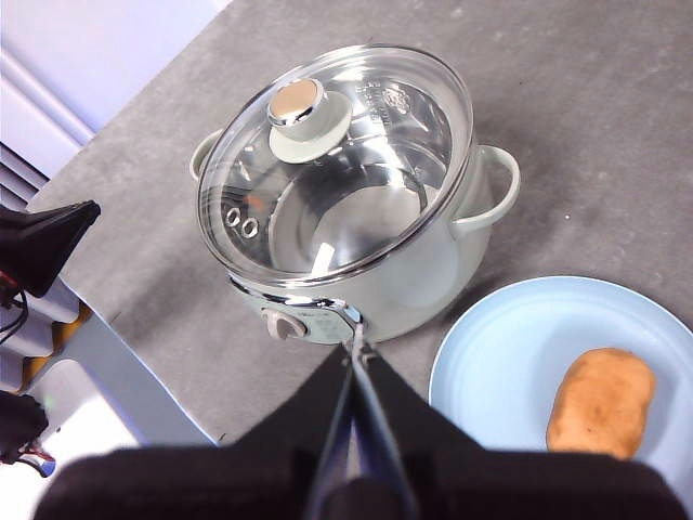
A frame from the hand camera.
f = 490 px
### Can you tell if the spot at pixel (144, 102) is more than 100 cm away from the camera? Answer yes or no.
no

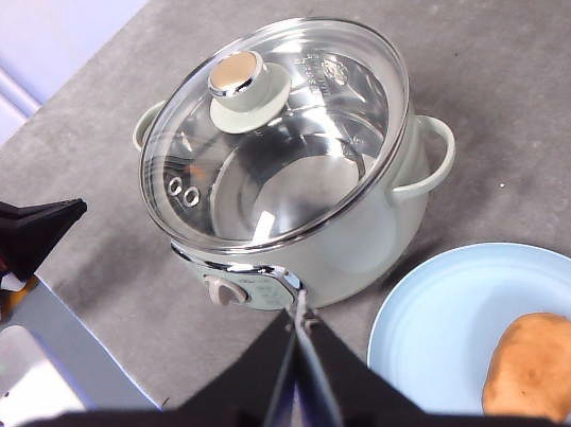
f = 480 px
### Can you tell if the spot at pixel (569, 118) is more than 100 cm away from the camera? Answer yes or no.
no

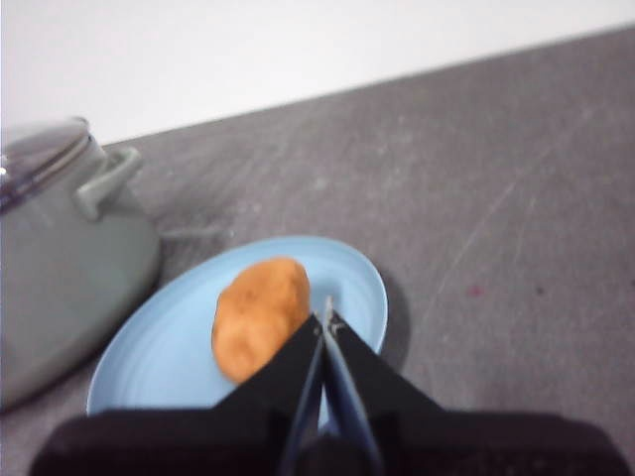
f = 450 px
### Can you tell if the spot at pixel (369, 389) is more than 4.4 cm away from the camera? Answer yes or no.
yes

